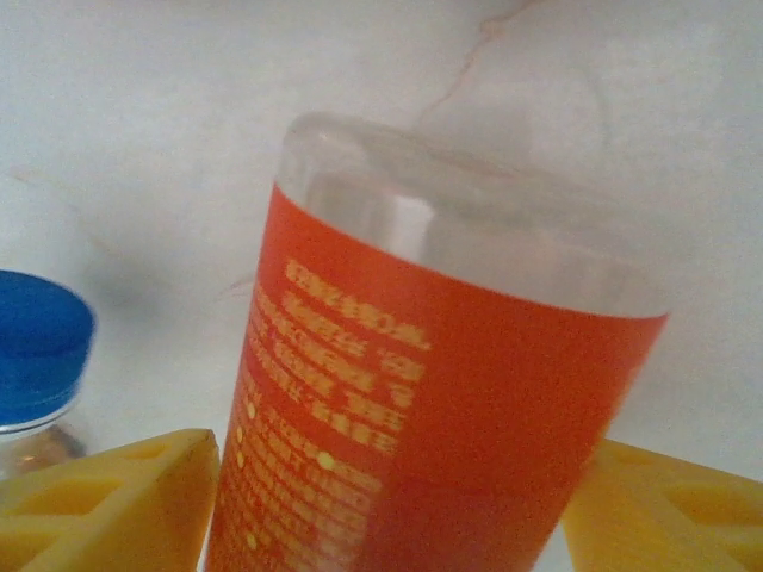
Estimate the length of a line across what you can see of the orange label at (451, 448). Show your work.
Actual size ~ 5.5 cm
Endpoints: (238, 378), (572, 489)
Size in the image = sqrt((572 - 238)**2 + (489 - 378)**2) = 352 px
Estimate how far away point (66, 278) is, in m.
0.12
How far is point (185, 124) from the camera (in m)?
0.11
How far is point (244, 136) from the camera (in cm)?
10.5
